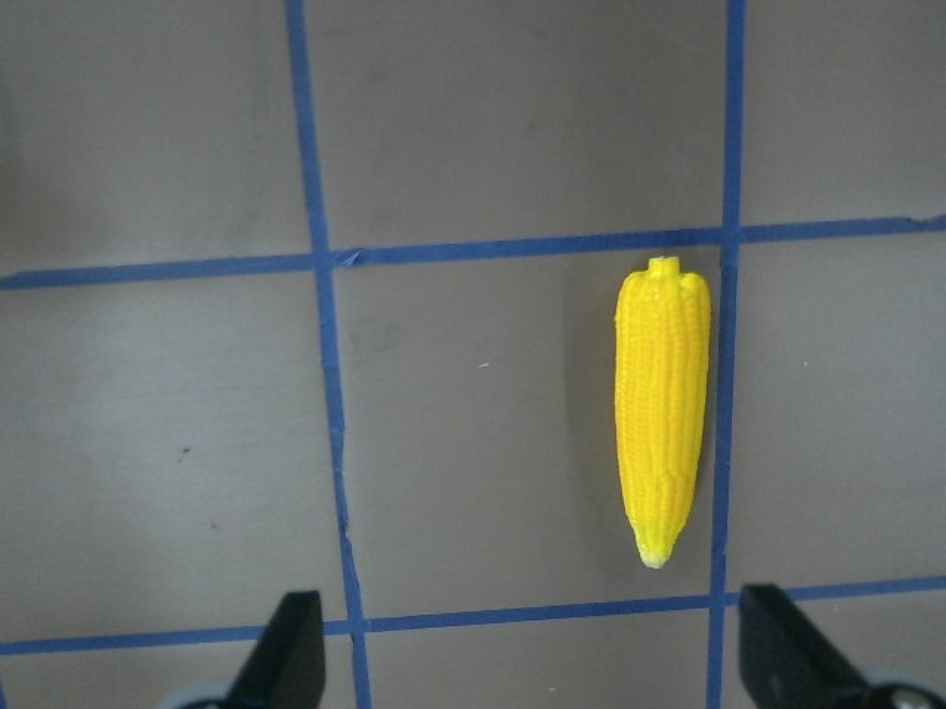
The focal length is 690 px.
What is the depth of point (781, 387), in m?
0.422
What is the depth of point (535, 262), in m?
0.398
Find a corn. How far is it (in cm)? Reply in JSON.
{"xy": [661, 321], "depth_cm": 35.8}
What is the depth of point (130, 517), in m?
0.428
